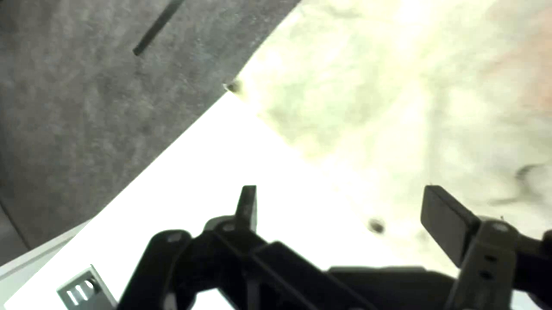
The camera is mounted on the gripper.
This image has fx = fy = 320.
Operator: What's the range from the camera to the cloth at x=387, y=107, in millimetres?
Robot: Approximately 266 mm
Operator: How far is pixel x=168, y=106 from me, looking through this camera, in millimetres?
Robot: Approximately 1798 mm
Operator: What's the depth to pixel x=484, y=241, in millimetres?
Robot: Approximately 101 mm
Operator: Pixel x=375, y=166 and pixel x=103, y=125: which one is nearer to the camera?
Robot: Pixel x=375, y=166
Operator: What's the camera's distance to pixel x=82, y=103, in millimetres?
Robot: Approximately 2250 mm
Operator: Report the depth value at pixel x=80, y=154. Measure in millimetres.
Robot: Approximately 2509 mm
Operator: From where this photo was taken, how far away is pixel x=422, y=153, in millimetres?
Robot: Approximately 265 mm
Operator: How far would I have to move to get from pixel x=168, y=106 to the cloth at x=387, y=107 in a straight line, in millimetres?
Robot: Approximately 1705 mm
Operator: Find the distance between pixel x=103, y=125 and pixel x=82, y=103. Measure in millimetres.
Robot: Approximately 239 mm
